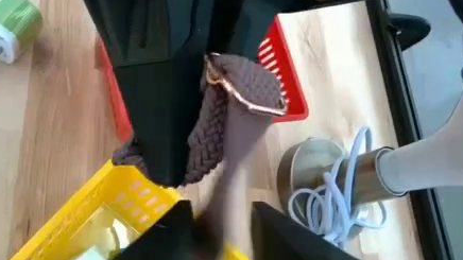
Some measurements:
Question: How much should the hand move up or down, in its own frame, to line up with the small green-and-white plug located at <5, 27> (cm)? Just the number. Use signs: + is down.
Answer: -5.7

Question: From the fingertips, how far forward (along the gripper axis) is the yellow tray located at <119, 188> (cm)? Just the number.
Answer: 10.2

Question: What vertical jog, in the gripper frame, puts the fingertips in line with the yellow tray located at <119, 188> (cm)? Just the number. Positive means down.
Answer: 3.9

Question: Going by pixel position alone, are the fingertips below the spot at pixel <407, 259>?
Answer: No.

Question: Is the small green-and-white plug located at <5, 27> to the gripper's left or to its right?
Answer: left

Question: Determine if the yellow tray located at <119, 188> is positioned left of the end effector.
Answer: Yes.

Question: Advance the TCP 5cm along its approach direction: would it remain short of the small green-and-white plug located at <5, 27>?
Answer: Yes.

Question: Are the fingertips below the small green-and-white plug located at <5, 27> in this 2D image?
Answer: Yes.

